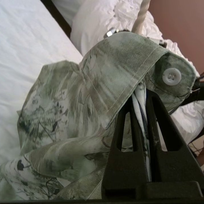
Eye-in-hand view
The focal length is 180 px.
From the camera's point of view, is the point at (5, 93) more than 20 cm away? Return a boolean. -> true
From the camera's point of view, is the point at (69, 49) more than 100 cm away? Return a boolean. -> false
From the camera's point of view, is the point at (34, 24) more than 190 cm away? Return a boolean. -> false
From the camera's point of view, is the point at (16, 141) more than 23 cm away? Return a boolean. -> true
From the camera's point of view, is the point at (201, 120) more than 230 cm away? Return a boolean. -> false
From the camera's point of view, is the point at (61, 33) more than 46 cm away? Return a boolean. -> true
